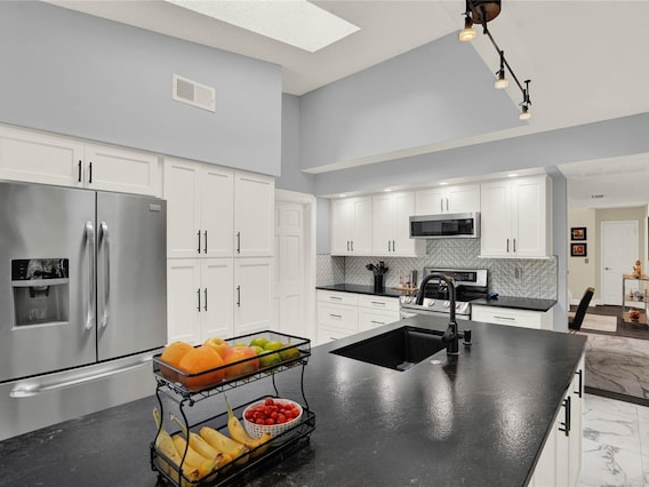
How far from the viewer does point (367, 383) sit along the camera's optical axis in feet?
4.92

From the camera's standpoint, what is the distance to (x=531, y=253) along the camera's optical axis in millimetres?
3597

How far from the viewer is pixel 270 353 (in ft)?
3.24

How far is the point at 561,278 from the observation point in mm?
3717

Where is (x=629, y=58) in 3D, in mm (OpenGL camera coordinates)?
(1563, 946, -1847)

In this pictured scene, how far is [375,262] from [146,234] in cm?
334

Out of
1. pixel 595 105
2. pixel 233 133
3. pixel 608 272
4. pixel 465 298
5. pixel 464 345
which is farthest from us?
pixel 608 272

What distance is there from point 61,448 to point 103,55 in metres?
2.65

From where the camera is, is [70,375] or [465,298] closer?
[70,375]

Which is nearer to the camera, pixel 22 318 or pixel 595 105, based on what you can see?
pixel 22 318

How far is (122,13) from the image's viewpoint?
2706 mm

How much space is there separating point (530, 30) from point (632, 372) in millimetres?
4426

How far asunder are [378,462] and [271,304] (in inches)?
118

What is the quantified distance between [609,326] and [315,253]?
222 inches

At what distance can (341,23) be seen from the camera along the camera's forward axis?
10.9 ft

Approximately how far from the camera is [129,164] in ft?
9.24

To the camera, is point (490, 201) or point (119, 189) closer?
point (119, 189)

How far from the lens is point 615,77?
2.11 metres

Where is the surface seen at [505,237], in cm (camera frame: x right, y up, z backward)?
(189, 6, -379)

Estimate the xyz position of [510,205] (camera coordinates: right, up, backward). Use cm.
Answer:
(193, 40, -378)

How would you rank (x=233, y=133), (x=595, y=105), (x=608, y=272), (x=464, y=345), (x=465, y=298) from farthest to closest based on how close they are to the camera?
(x=608, y=272) → (x=465, y=298) → (x=233, y=133) → (x=595, y=105) → (x=464, y=345)

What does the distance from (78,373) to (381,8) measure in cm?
353

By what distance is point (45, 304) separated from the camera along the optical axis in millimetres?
2317
